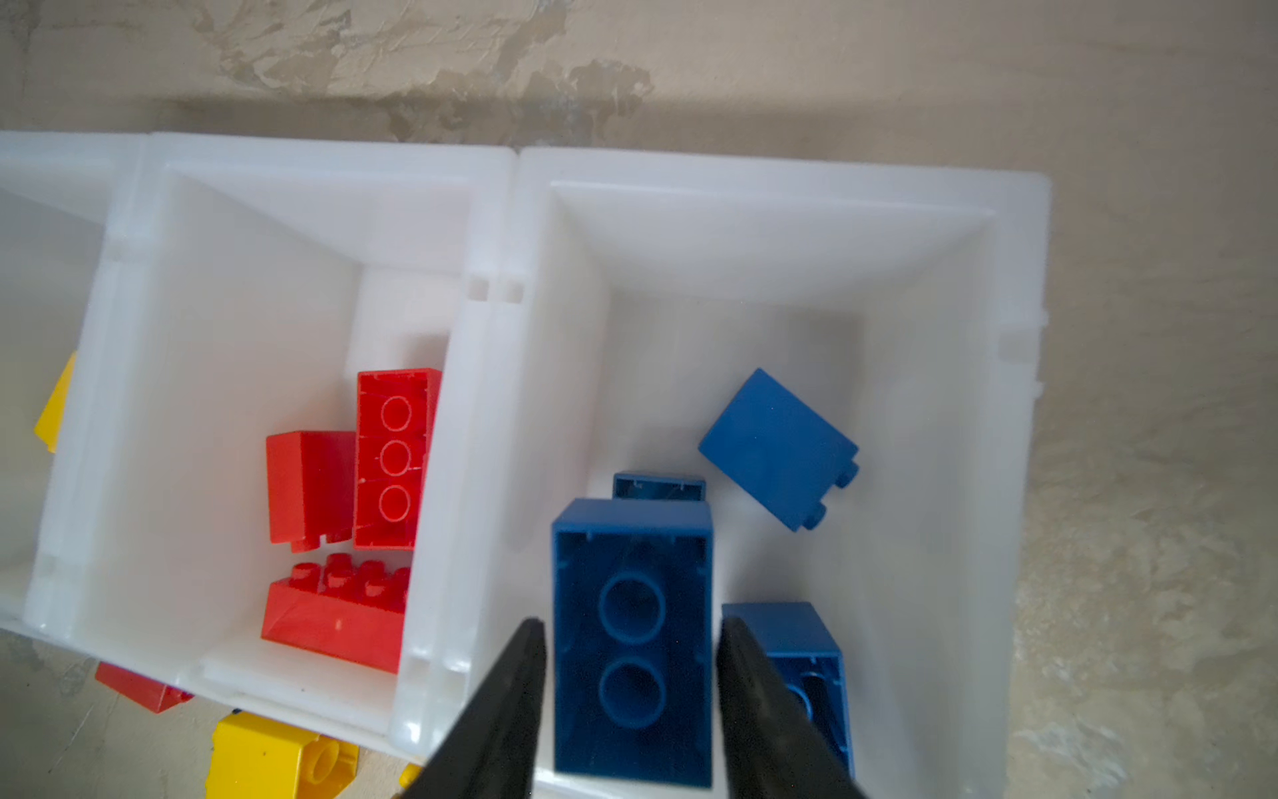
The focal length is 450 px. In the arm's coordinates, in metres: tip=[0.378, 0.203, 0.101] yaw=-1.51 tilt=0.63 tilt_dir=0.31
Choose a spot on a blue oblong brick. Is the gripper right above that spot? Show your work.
Blue oblong brick: pixel (634, 637)
Spot straight below the gripper: (634, 652)
Error right in the picture ≈ 0.001 m
Error up in the picture ≈ 0.007 m
Picture right, in the arm's axes = (cos(yaw), sin(yaw)) = (cos(-1.51), sin(-1.51)) = (0.061, -0.998)
Picture up, in the arm's axes = (-sin(yaw), cos(yaw)) = (0.998, 0.061)
Move = error right × picture right + error up × picture up = 0.001 × (0.061, -0.998) + 0.007 × (0.998, 0.061) = (0.007, -0.001) m
Goal = tip + move = (0.378, 0.203) + (0.007, -0.001) = (0.385, 0.202) m
Length of the move = √(0.007² + (-0.001)²) = 0.007 m
Lined up (within 0.02 m)? 0.007 < 0.02, so yes
